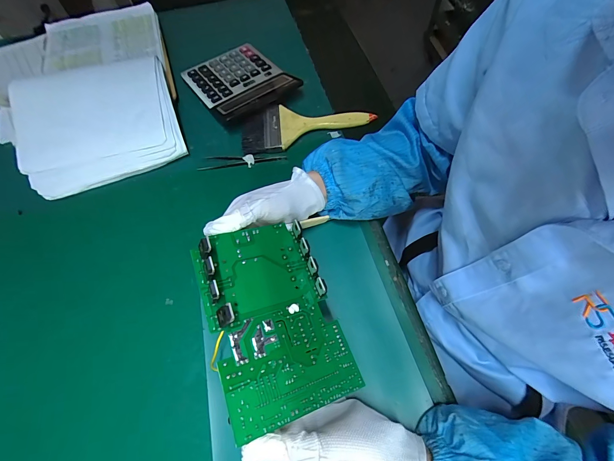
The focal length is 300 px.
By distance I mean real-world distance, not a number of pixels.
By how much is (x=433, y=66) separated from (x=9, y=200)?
1892 mm

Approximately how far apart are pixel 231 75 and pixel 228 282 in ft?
1.325

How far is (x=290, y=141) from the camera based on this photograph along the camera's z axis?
461 mm

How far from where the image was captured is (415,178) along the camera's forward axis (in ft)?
1.298

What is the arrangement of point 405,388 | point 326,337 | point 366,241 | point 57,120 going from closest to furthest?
point 326,337 < point 405,388 < point 366,241 < point 57,120

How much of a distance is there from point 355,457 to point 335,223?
25.1cm

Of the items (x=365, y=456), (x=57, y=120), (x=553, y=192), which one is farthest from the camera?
(x=57, y=120)

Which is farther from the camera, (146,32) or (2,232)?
(146,32)

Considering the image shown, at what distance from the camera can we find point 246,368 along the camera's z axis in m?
0.251

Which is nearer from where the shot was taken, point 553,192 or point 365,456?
point 553,192

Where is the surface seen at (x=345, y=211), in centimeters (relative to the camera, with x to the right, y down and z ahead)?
(4.8, -2.3, 38.5)

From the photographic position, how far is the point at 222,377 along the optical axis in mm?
243

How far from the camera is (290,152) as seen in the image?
0.466 m

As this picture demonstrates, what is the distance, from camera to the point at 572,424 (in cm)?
36.3

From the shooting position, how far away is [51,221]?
0.439m

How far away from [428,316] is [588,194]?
25.9 centimetres

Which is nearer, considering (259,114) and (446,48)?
(259,114)

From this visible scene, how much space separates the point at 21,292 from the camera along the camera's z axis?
415 mm

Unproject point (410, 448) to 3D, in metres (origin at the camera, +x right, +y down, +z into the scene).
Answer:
(0.085, 0.178, 0.248)

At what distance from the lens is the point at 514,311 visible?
26.0 cm

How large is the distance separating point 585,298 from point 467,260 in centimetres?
9.5

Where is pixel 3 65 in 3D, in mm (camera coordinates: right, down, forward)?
(-582, -317, 582)

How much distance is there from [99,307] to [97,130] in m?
0.251
